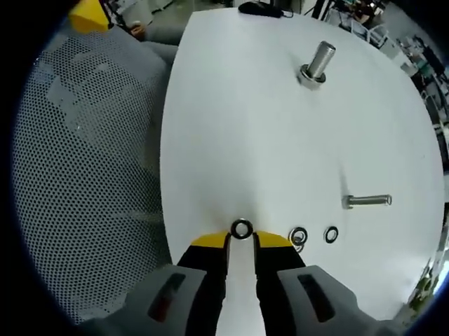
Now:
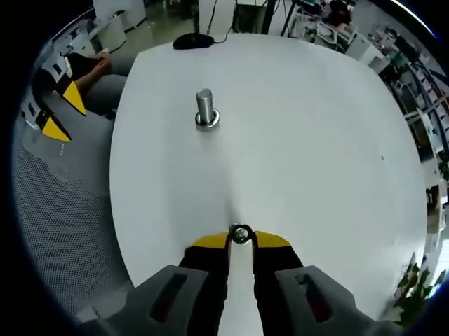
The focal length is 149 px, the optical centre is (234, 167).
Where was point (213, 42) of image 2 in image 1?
[282, 14]
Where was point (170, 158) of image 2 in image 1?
[268, 108]
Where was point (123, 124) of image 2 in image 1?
[187, 66]
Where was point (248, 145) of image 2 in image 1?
[346, 114]
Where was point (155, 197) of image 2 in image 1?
[248, 154]
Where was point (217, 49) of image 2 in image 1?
[287, 23]
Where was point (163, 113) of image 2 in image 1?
[249, 61]
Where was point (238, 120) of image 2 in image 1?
[333, 88]
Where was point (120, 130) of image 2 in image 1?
[183, 71]
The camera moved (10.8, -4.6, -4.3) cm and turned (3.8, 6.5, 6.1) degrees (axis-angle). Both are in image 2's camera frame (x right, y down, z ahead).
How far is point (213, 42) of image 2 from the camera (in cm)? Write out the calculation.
Same point in image 1: (282, 14)
Lens distortion: too large to triangulate
Depth by eye ~ 29.1 cm
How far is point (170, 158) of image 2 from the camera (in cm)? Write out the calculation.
Same point in image 1: (268, 108)
Lens distortion: too large to triangulate
Depth by eye ~ 20.4 cm
